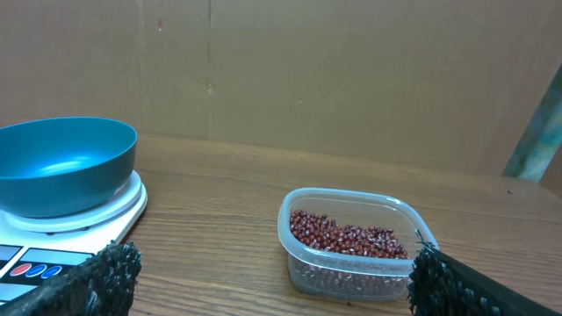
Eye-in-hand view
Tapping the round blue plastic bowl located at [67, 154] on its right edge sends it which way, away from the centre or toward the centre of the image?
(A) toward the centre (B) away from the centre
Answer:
B
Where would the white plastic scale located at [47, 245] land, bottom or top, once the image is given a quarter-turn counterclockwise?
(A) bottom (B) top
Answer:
A
